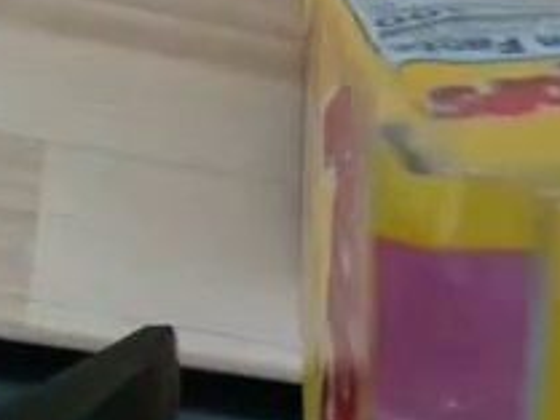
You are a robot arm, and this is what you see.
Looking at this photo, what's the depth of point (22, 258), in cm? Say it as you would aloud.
nineteen centimetres

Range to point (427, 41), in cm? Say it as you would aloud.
nine centimetres

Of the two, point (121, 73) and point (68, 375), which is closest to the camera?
point (68, 375)

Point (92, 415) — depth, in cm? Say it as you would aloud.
eight centimetres

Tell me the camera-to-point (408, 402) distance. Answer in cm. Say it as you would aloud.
six centimetres

